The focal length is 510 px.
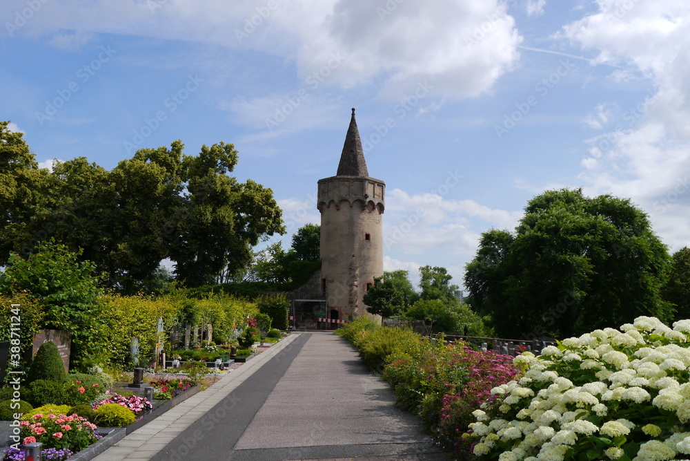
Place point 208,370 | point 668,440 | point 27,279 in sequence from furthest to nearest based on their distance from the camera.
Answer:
1. point 208,370
2. point 27,279
3. point 668,440

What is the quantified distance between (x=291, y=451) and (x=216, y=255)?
37336mm

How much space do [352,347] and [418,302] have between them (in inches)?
322

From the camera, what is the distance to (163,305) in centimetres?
1694

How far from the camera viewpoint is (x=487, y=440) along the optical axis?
5379 millimetres

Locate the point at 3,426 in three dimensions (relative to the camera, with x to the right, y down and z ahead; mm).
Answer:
(-5050, 2890, 7520)

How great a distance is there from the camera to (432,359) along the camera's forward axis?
10711 millimetres

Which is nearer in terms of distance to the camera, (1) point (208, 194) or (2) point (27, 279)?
(2) point (27, 279)

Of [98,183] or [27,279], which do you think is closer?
[27,279]

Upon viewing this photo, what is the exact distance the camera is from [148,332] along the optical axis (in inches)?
597

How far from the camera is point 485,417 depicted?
5.76 metres

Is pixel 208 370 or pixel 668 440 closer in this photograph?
pixel 668 440

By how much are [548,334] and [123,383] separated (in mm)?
27603

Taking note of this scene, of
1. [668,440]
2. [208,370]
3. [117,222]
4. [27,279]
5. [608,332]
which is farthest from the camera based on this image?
[117,222]

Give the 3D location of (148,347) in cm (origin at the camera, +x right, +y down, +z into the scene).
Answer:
(-586, 350, 1517)

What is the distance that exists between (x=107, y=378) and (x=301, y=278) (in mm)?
38908

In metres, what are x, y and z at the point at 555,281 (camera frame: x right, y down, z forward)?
(11.76, 2.86, 28.44)

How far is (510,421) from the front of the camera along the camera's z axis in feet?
18.2

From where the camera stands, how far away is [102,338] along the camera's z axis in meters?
12.1

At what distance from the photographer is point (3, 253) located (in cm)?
3800

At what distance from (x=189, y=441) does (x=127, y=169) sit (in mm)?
35404

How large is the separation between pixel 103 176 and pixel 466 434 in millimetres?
38310

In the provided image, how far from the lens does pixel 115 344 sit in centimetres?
1340
